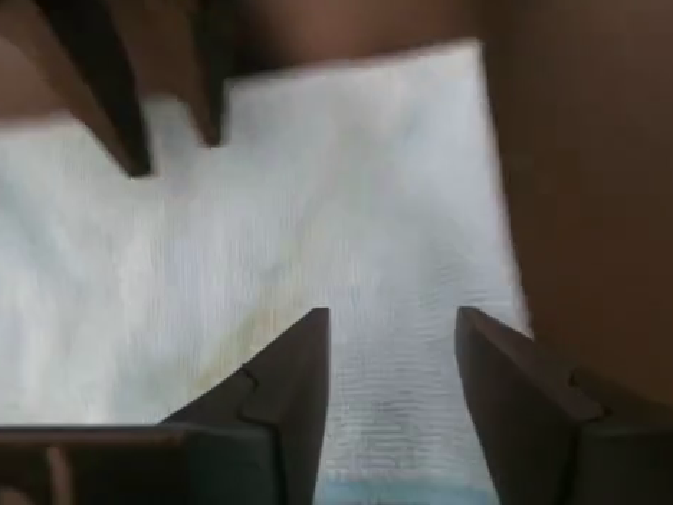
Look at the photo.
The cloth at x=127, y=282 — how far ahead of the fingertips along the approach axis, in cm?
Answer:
5.8 centimeters
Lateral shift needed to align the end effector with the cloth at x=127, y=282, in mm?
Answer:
left: 93 millimeters
